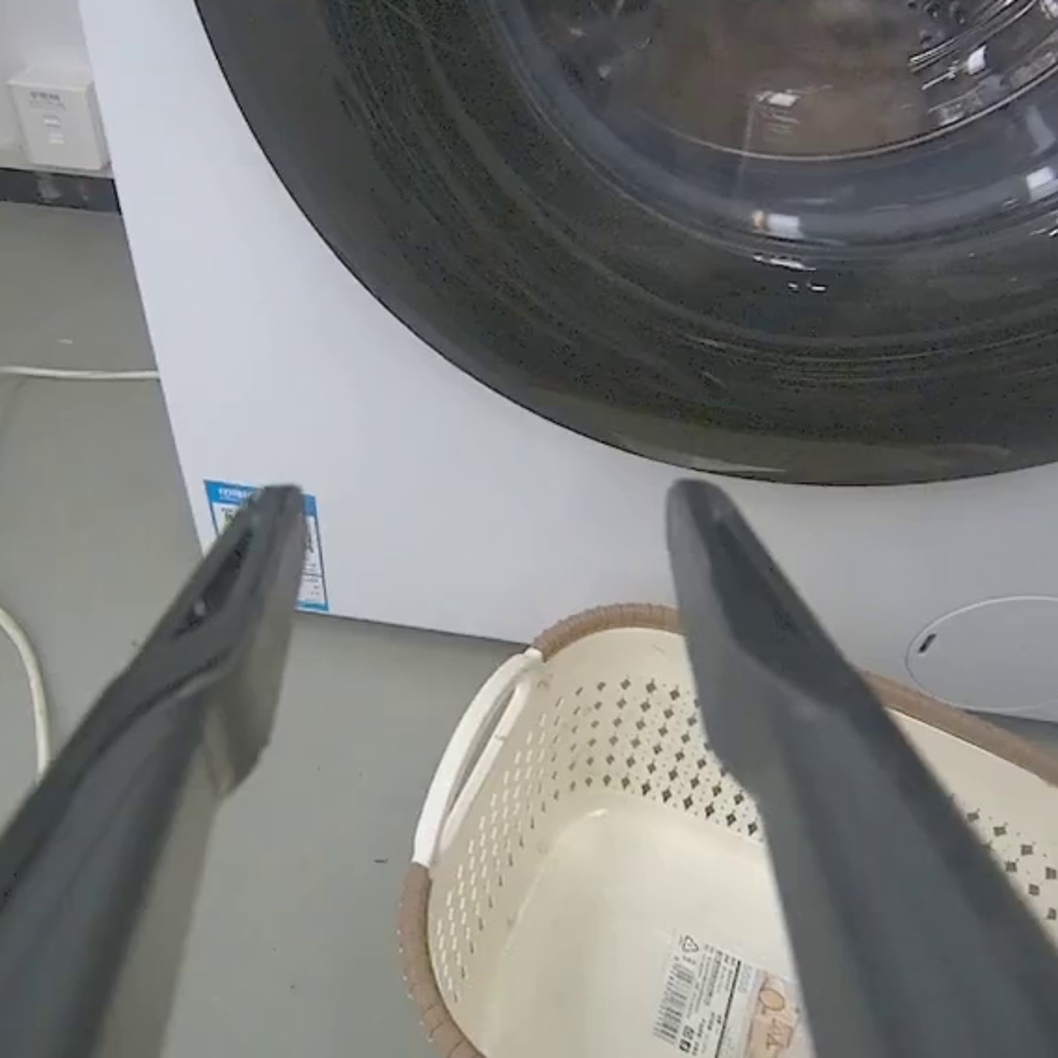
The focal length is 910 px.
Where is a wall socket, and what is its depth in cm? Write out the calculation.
Position in the image: (56, 120)
Endpoints: (45, 63), (68, 172)
Apparent size = √((68 − 45)² + (172 − 63)²) = 111 px
Actual size ≈ 11.8 cm
Distance from the camera = focal length × actual size ÷ apparent size = 910 × 11.8 ÷ 111 = 96.7 cm
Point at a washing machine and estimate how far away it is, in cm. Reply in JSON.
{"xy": [429, 421], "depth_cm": 48.7}
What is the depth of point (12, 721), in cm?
58.3
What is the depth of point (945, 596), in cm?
51.3
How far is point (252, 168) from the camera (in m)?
0.403
